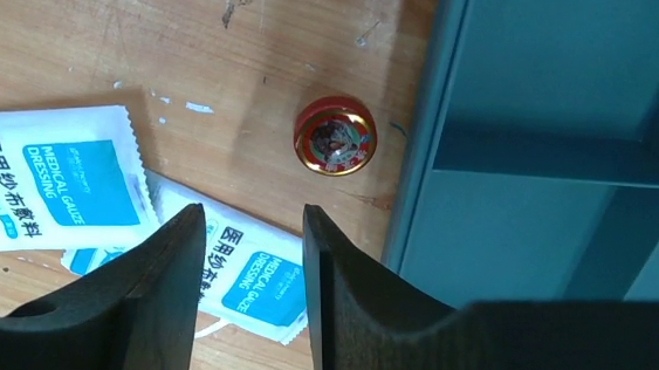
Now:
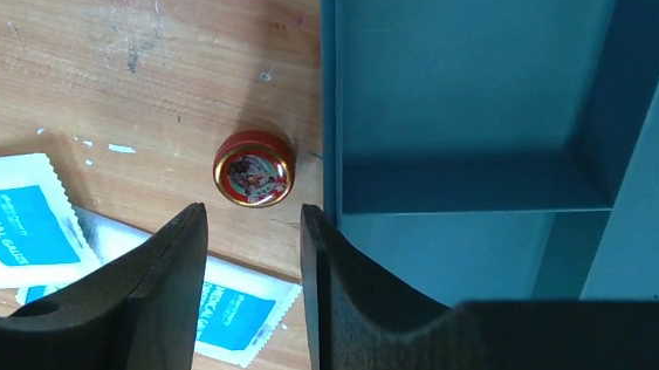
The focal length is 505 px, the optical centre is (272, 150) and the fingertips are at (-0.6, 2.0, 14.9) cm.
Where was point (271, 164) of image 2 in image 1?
[356, 130]
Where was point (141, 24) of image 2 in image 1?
out of view
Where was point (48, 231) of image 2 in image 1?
[112, 189]
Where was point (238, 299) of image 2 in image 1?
[293, 271]
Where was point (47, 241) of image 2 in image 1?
[109, 200]
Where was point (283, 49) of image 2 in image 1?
[382, 14]
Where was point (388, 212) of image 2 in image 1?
[472, 171]
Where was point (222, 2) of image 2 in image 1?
out of view
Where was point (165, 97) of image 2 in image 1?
[254, 56]
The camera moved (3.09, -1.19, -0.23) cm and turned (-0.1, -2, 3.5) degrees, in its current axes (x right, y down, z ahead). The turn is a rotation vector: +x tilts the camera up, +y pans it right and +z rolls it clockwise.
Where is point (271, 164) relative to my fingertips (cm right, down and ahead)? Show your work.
Match in image 1: (356, 130)
Lens distortion: small
Without the rotation = (356, 130) rotated by (0.1, 2, -3.5) degrees = (373, 123)
Shift in x = 373 - 271 = 102 px
Pixels from centre = 373 - 272 = 101 px
Depth = (focal length · move right - pixels from centre · move ahead) / shift = (505 · 3.09 - 101 · (-0.23)) / 102 = (1560.45 - (-23.23)) / 102 = 1583.68 / 102 = 15.5 cm
Right of the camera = (x - centre x) · depth / focal length = (271 - 272) · 15.5 / 505 = 0.0 cm
Down from the camera = (y - centre y) · depth / focal length = (164 - 150) · 15.5 / 505 = 0.4 cm
Offset = (right, down, depth) - fingertips = (0.0, 0.4, 15.5) - (-0.6, 2.0, 14.9) = (0.6, -1.6, 0.6) cm
Would the fingertips close on that exact spot? no
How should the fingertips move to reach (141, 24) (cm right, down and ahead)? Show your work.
Match in image 1: out of view, so can't triangulate
Estimated depth ≈ 14.1 cm
Right of the camera = (x - centre x) · depth / focal length = (141 - 272) · 14.1 / 505 = -3.7 cm
Down from the camera = (y - centre y) · depth / focal length = (24 - 150) · 14.1 / 505 = -3.5 cm
Offset = (right, down, depth) - fingertips = (-3.7, -3.5, 14.1) - (-0.6, 2.0, 14.9) = (-3.1, -5.5, -0.8) cm
Would the fingertips close on that exact spot? no
